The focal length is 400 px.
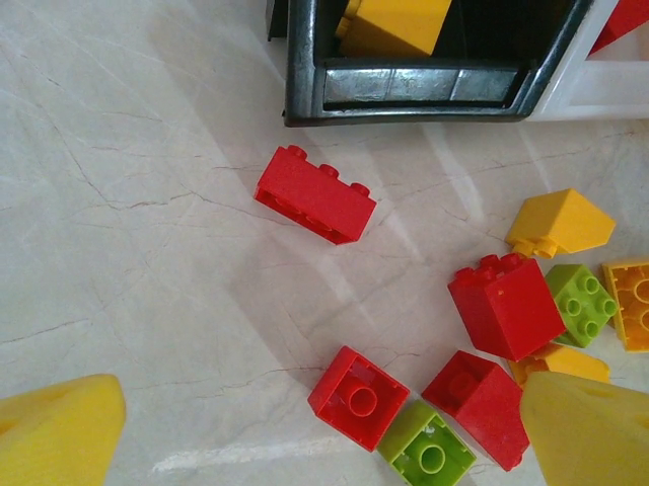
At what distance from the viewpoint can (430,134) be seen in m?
0.21

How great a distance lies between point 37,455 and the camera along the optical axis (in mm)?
67

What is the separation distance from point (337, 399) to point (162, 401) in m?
0.08

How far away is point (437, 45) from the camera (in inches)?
8.43

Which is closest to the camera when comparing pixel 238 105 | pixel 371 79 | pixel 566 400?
pixel 566 400

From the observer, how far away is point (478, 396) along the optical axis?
0.578 feet

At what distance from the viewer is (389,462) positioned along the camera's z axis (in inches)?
6.83

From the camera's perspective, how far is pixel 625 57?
0.24 metres

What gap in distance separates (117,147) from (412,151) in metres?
0.14

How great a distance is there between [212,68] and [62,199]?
0.298 feet

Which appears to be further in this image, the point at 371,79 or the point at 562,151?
the point at 562,151

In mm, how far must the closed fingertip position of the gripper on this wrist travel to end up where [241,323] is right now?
100

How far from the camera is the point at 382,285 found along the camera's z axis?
202mm

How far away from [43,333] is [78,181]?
6.7cm

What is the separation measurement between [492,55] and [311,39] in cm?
9.6

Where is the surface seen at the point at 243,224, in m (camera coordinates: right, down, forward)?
(-0.035, -0.009, 0.188)

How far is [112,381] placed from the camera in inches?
3.50

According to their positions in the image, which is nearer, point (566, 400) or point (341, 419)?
point (566, 400)

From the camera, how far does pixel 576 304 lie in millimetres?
201

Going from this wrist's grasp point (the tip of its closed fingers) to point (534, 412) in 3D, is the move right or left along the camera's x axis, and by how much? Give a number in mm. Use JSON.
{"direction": "right", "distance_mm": 48}

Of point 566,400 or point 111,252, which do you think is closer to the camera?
point 566,400

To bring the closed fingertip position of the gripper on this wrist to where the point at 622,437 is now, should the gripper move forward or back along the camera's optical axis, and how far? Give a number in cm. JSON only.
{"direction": "back", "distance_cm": 2.9}

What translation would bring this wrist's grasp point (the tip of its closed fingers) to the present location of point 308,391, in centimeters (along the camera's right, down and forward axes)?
(-0.6, 3.5, 9.8)

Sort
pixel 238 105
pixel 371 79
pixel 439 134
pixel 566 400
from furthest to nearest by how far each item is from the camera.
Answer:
pixel 439 134, pixel 238 105, pixel 371 79, pixel 566 400

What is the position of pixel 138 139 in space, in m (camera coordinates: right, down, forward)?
(-0.082, -0.048, 0.180)

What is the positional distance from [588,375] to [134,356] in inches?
8.33

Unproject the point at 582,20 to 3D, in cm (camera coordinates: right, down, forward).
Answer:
(10.7, -9.1, 16.0)
